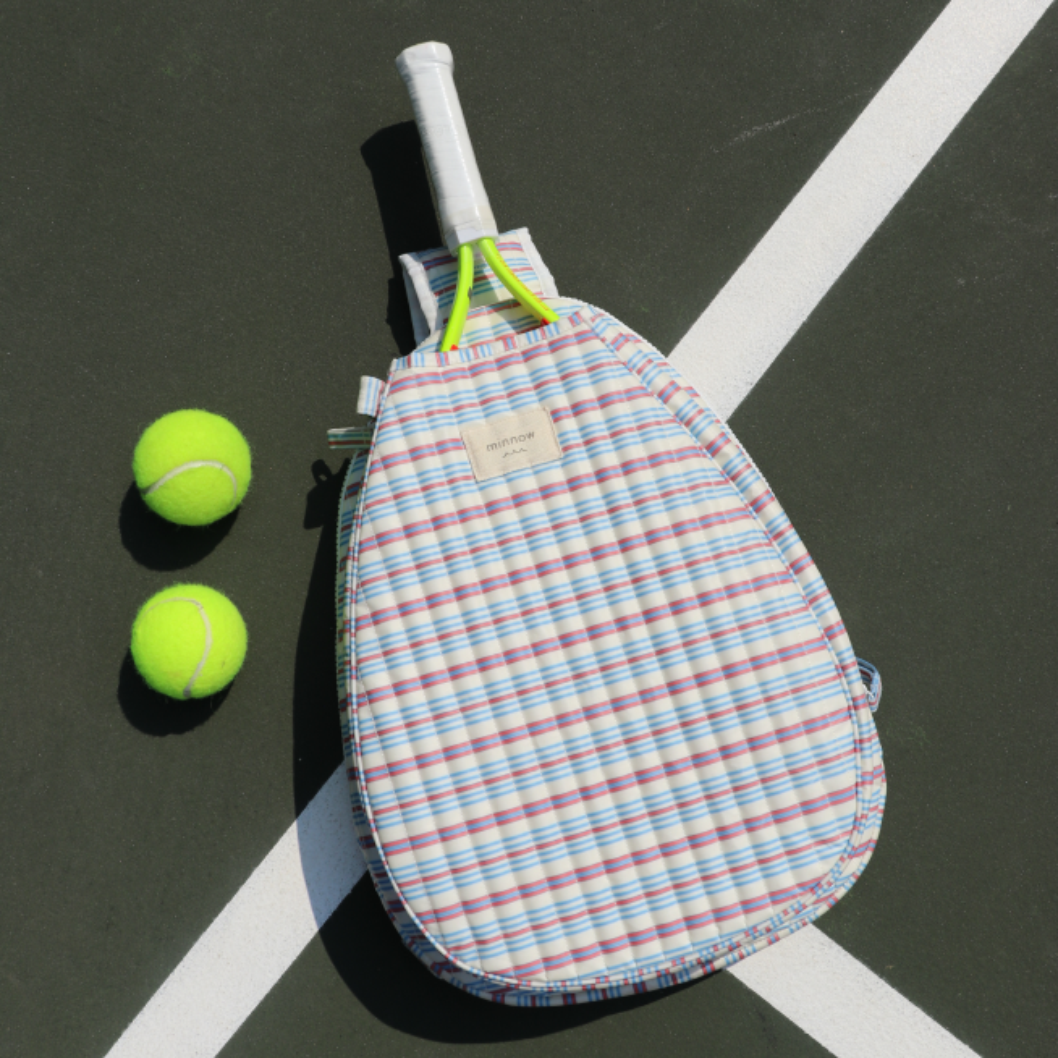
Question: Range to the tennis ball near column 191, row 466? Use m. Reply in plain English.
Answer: About 0.578 m.

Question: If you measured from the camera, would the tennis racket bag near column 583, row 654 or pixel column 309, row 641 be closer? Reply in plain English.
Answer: the tennis racket bag near column 583, row 654

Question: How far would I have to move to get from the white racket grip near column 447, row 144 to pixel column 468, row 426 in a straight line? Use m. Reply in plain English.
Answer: 0.159 m or so.

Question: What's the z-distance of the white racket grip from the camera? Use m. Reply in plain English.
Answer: The camera is 0.583 m from the white racket grip.

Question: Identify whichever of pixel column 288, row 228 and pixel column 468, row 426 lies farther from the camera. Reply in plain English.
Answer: Pixel column 288, row 228 is deeper.

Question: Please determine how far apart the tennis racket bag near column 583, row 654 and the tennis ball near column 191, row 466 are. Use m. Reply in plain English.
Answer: About 0.230 m, straight-line.

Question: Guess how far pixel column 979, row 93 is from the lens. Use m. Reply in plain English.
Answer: The depth is 0.656 m.

